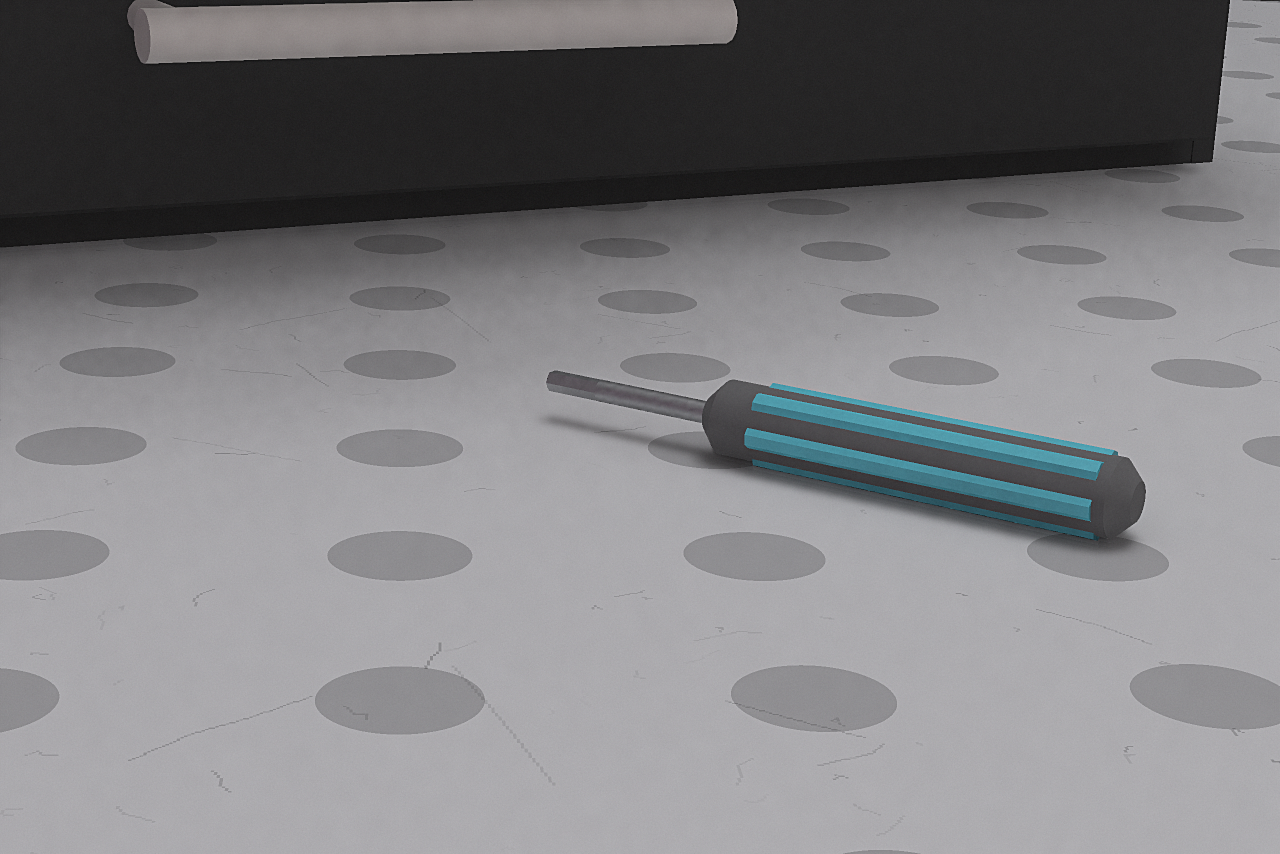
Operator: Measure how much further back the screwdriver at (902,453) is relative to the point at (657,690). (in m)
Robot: approx. 0.069 m
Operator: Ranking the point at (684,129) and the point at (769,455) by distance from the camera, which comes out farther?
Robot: the point at (684,129)
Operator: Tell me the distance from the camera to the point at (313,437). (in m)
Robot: approx. 0.383 m
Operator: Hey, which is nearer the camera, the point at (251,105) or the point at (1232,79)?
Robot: the point at (251,105)
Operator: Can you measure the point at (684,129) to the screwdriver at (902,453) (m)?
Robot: approx. 0.225 m
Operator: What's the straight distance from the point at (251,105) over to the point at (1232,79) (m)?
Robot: approx. 0.441 m
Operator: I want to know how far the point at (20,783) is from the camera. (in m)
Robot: approx. 0.257 m
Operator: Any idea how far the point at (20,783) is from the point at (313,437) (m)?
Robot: approx. 0.132 m
